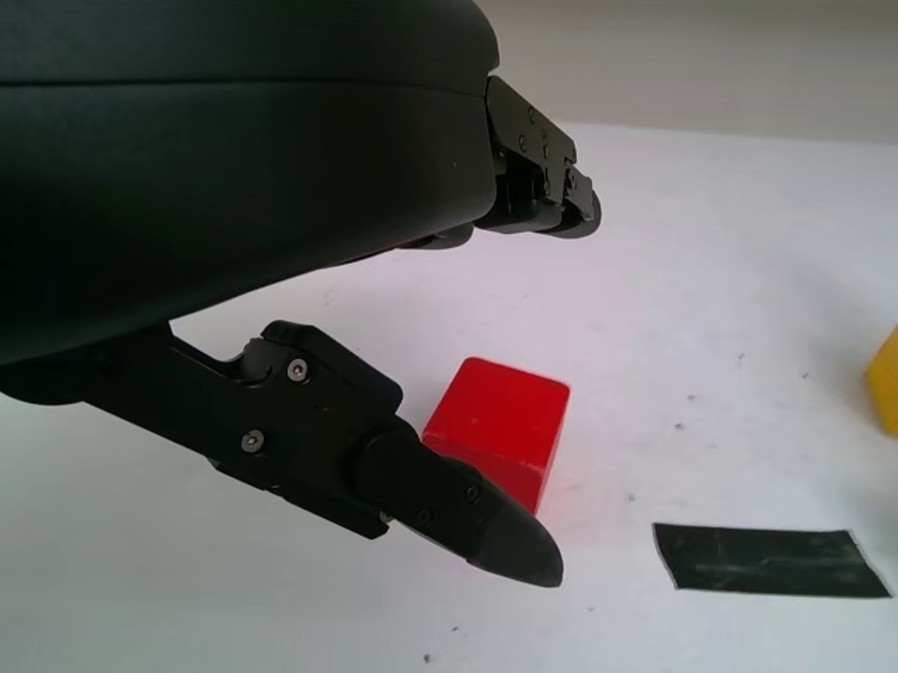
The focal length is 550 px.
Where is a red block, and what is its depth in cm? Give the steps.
Location: (497, 419)
Edge pixels: (436, 409), (554, 450)
Apparent span = sqrt((554 - 436)**2 + (450 - 409)**2) = 125 px
Actual span ~ 4.7 cm
Distance from the camera = focal length * actual span / apparent span = 550 * 4.7 / 125 = 20.7 cm
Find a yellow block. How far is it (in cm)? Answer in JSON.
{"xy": [884, 368], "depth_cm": 28.3}
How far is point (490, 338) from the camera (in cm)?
30.4
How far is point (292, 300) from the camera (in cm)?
32.6
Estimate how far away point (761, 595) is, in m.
0.211
